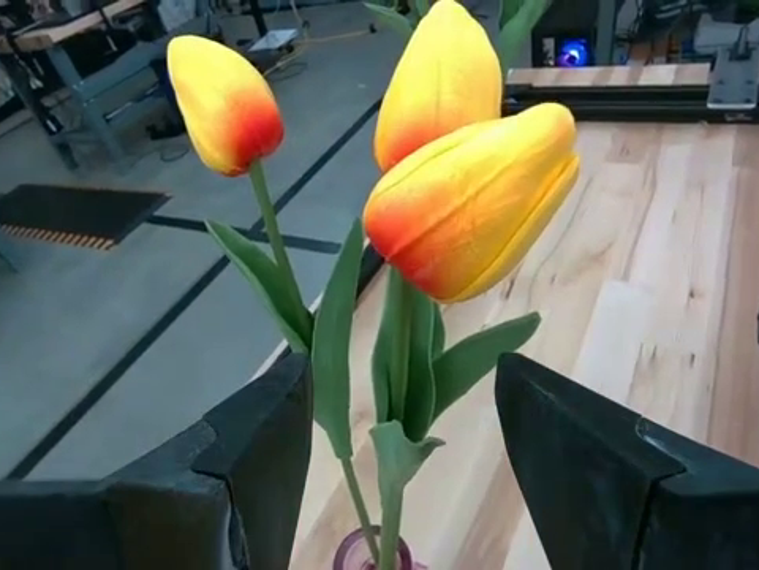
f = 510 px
Please give the three-axis offset from the jaws to the flower @ (228, 105). Measure in centimeters. left 5.0 centimetres, up 5.5 centimetres and forward 7.0 centimetres
Estimate how much forward motion is left before the fingertips draw level with the broad green leaf @ (332, 326). Measure in centimeters. approx. 7.3 centimetres
Need the left-right offset of the broad green leaf @ (332, 326) wrt the fingertips. Measure in centimeters. left 1.9 centimetres
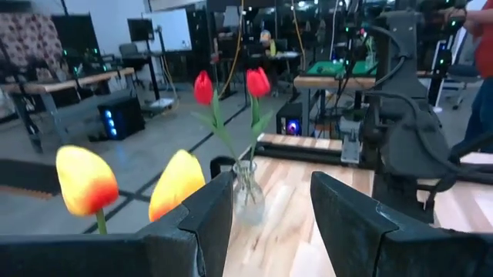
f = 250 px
Please give the three-axis offset from the jaws to the thin green stem @ (100, 215). Measure in centimeters. left 10.5 centimetres, down 4.3 centimetres and forward 3.5 centimetres
Estimate how much forward motion is left before the fingertips draw level with the flower @ (86, 176). Measure in centimeters. approx. 3.7 centimetres
Need the left-right offset of the flower @ (86, 176) wrt the fingertips. Measure in centimeters. left 10.9 centimetres
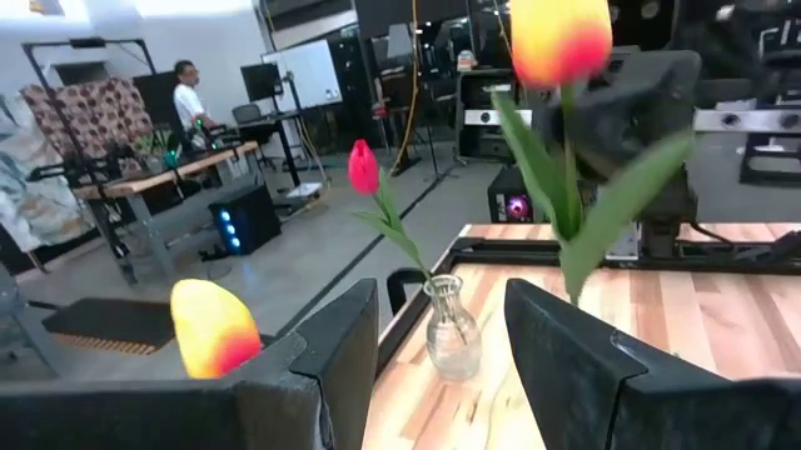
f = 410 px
Please give the three-axis offset from the jaws to the tulip @ (218, 336). Measure in centimeters. left 8.5 centimetres, down 4.0 centimetres and forward 4.0 centimetres
Estimate how much forward motion is left before the fingertips draw level with the long leaf @ (396, 236). Measure in centimeters. approx. 31.2 centimetres
Need the left-right offset of the flower @ (560, 26) wrt the fingertips. Measure in centimeters. right 4.5 centimetres
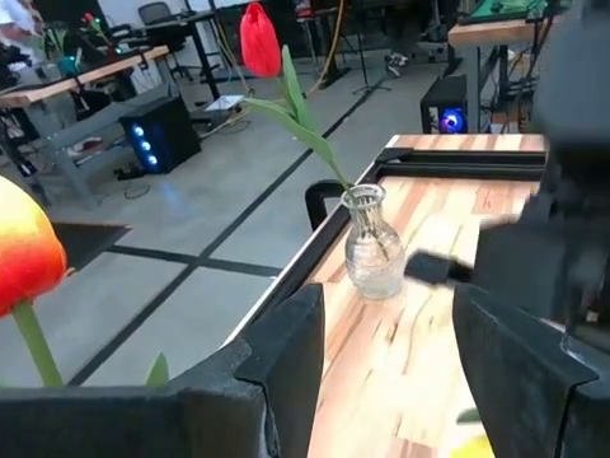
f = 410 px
Please give the three-axis offset from the jaws to the thin green stem @ (23, 312). Measure in centimeters. left 10.5 centimetres, down 0.7 centimetres and forward 0.6 centimetres
Estimate how much forward motion is left before the fingertips draw level with the flower @ (258, 33). Measure in centimeters. approx. 23.7 centimetres
Need the left-right offset of the long leaf @ (291, 80) wrt the fingertips. Measure in centimeters. left 6.1 centimetres
